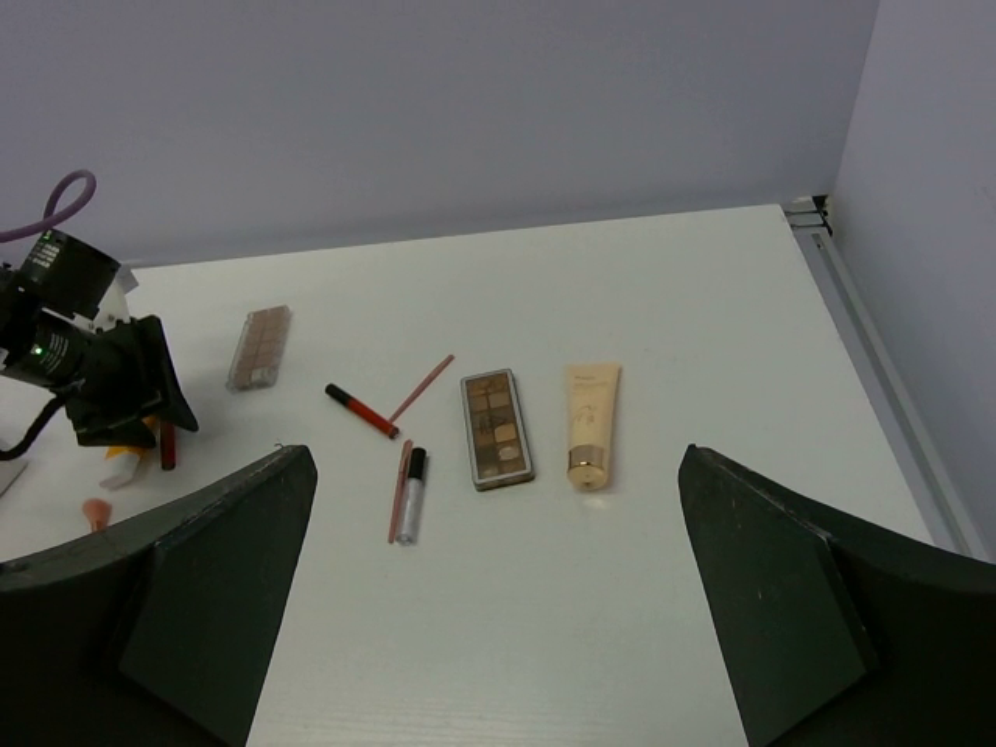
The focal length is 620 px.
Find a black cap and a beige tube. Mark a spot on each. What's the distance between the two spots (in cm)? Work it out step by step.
Black cap: at (416, 462), depth ≈ 54.0 cm
Beige tube: at (593, 382), depth ≈ 56.6 cm
Gap across the image ≈ 17.5 cm
Depth gap = 56.6 - 54.0 = 2.6 cm
Distance = √(gap across the image² + depth gap²) = √(17.5² + 2.6²) = 17.7 cm
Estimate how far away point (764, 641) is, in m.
0.10
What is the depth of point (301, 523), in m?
0.14
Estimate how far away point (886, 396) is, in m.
0.55
